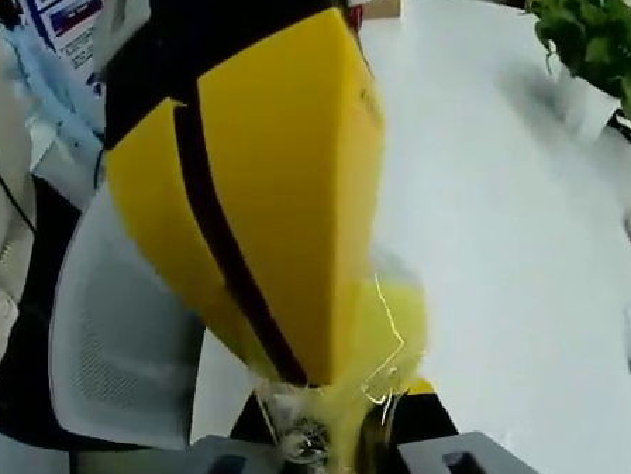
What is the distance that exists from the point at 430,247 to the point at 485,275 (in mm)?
78

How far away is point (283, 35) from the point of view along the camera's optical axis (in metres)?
0.03

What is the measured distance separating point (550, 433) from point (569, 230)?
0.29 meters

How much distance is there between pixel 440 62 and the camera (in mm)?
611

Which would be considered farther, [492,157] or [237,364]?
[492,157]

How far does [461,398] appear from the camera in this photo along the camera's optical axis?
0.25 meters

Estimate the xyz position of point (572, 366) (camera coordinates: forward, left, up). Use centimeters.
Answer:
(22.5, -29.7, -15.5)

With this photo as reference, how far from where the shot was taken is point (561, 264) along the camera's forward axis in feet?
0.97

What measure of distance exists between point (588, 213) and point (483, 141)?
222 millimetres

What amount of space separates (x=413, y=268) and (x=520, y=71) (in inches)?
27.17

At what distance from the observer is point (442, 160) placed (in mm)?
423

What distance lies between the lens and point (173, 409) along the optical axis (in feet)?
0.92

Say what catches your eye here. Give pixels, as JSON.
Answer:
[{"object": "plastic-wrapped yellow block", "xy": [386, 325]}]

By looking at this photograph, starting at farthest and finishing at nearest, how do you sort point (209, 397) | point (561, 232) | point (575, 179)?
1. point (575, 179)
2. point (561, 232)
3. point (209, 397)

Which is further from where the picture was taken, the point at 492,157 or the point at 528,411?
the point at 492,157

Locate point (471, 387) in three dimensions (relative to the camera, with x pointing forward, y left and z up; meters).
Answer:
(0.250, -0.159, -0.159)

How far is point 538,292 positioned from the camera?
285 millimetres

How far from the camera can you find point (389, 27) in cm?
79.7
